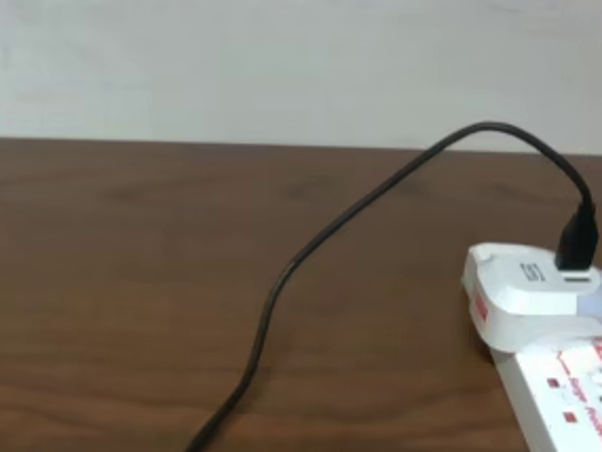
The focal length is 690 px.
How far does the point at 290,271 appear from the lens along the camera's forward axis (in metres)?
0.43

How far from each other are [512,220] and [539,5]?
0.19 m

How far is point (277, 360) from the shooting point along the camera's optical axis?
0.37 meters

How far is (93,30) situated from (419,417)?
16.65 inches

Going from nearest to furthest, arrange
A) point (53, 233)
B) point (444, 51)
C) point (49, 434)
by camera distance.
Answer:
point (49, 434) < point (53, 233) < point (444, 51)

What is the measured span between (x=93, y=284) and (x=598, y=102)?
1.502 ft

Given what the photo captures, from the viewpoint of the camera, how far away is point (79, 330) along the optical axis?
0.38 m

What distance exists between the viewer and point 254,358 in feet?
1.20

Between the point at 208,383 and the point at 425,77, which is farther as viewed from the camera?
the point at 425,77

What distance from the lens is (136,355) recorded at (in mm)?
368

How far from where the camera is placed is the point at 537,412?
1.036 ft

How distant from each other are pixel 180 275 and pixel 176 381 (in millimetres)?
99

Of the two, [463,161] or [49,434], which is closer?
[49,434]

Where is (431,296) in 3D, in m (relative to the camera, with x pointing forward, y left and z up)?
(0.430, -0.081, -0.045)

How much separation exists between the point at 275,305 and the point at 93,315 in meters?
0.11

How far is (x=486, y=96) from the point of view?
60.8cm

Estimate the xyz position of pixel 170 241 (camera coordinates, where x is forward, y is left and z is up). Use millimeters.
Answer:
(473, 91, -11)

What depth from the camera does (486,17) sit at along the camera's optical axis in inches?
22.67

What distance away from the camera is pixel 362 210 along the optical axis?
0.49 meters

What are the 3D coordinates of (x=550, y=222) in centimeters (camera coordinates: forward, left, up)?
(52.3, -18.8, 0.2)

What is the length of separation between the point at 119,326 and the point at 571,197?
1.228ft

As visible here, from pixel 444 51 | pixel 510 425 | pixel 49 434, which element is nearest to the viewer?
pixel 49 434

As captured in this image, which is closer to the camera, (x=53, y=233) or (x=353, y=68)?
(x=53, y=233)
